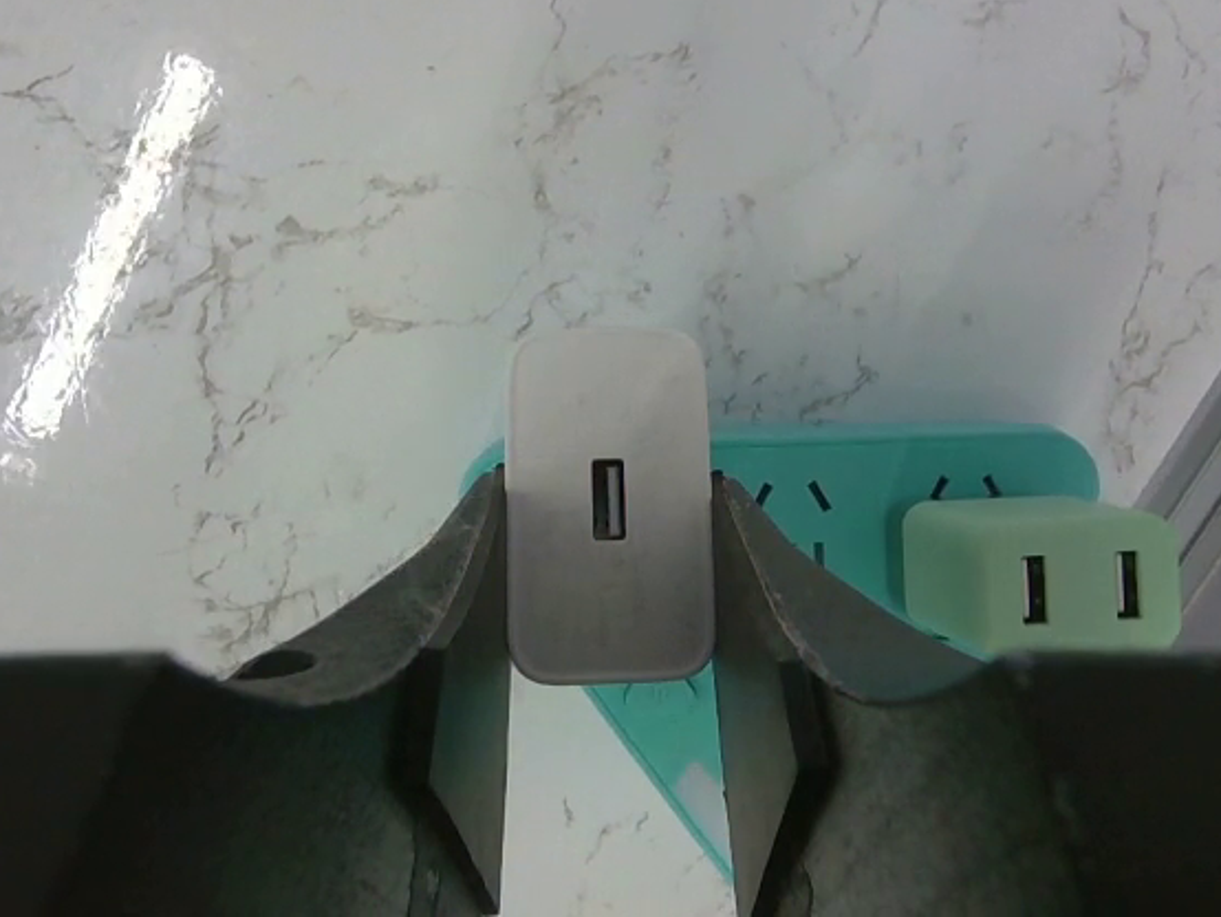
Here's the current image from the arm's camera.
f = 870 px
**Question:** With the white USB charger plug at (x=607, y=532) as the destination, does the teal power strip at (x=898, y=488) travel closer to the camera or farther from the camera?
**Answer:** closer

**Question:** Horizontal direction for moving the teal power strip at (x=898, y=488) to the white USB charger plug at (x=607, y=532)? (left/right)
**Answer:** left

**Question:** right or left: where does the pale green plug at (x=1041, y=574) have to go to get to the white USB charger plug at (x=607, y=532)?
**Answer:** left

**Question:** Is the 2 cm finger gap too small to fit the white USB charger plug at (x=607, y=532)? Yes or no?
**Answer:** yes

